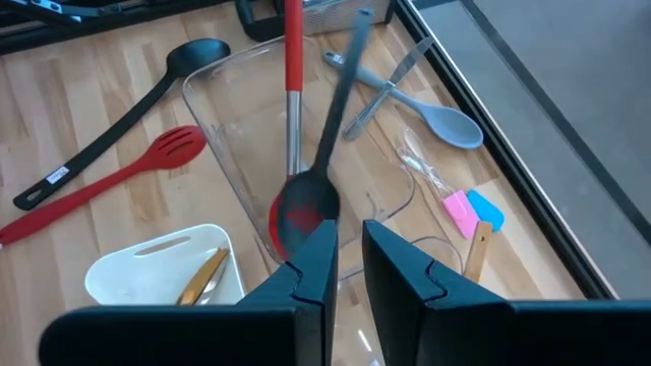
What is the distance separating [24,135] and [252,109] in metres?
0.302

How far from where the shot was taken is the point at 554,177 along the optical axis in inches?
57.60

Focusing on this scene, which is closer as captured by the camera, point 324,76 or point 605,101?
point 324,76

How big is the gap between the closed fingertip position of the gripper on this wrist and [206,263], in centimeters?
31.6

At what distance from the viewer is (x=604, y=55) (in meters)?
1.786

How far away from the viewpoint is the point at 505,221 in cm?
45.2

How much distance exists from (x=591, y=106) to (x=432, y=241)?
69.25 inches

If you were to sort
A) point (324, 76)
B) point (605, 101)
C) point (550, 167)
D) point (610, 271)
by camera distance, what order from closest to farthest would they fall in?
point (324, 76), point (610, 271), point (550, 167), point (605, 101)

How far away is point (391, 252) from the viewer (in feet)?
0.269

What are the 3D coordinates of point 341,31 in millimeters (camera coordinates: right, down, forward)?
(28, -251, 555)

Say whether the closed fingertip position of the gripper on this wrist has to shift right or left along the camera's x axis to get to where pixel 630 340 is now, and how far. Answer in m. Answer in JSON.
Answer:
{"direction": "right", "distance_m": 0.023}

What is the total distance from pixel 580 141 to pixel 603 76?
1.559ft

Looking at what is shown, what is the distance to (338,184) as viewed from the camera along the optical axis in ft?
1.483

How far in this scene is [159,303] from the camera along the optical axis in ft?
1.220

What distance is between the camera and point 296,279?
2.66 inches

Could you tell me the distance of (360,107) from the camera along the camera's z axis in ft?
1.647

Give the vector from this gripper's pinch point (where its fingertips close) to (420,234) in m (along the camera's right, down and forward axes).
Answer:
(0.116, 0.052, 0.326)

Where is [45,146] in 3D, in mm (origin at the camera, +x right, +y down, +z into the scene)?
(-369, -45, 435)

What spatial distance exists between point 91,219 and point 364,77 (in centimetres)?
41.7

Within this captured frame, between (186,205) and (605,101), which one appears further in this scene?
(605,101)

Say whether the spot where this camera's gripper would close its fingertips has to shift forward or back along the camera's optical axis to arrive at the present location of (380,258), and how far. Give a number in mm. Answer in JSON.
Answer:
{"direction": "back", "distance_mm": 23}

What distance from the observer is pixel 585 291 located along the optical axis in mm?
420

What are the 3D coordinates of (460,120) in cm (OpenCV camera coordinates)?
(20.0, -8.8, 48.6)

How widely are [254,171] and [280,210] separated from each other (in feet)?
0.266

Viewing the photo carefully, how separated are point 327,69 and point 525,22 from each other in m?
1.852

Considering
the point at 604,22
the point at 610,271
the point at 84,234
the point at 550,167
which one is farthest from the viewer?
the point at 604,22

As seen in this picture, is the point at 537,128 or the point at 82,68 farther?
the point at 537,128
